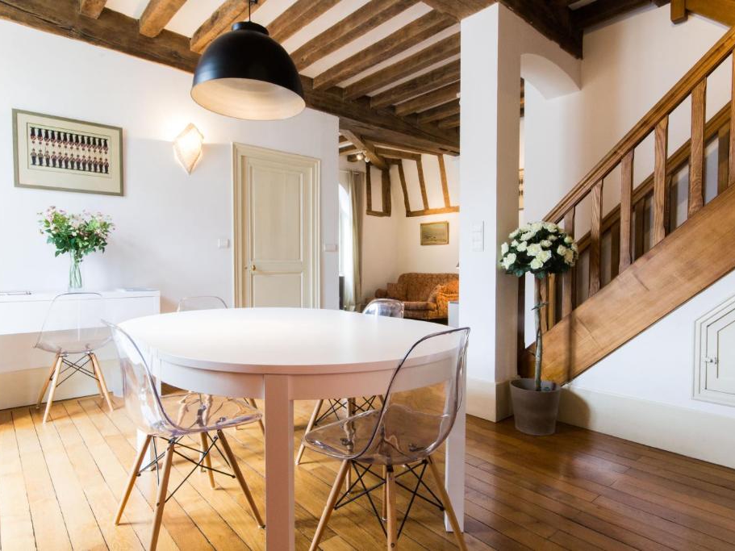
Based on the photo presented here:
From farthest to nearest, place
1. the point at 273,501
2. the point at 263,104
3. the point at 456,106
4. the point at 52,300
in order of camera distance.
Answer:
the point at 456,106 > the point at 52,300 > the point at 263,104 > the point at 273,501

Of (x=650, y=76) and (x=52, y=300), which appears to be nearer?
(x=52, y=300)

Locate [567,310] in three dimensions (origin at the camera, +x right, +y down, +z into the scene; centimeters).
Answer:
(134, 23, 289)

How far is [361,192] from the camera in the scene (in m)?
8.73

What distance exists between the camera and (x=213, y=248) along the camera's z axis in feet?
13.4

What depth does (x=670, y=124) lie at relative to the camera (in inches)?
131

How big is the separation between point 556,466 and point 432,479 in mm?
672

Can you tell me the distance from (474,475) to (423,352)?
3.78 feet

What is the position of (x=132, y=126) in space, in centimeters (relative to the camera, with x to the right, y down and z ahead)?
(-195, -124, 358)

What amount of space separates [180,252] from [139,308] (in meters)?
0.78

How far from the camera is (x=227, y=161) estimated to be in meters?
4.15

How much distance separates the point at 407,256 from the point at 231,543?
806 centimetres

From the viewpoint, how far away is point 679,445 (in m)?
2.41

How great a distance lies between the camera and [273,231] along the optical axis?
4.53 metres

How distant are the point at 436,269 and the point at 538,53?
5.78 meters

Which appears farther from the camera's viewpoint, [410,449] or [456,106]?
[456,106]

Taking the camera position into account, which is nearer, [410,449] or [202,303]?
[410,449]

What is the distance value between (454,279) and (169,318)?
20.9ft

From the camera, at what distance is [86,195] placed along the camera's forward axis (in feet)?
11.0

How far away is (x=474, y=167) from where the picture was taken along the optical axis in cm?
299

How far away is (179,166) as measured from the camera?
151 inches

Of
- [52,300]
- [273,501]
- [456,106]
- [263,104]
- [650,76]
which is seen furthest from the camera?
[456,106]

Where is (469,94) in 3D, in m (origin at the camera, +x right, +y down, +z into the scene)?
(0.71, -1.26, 3.00)
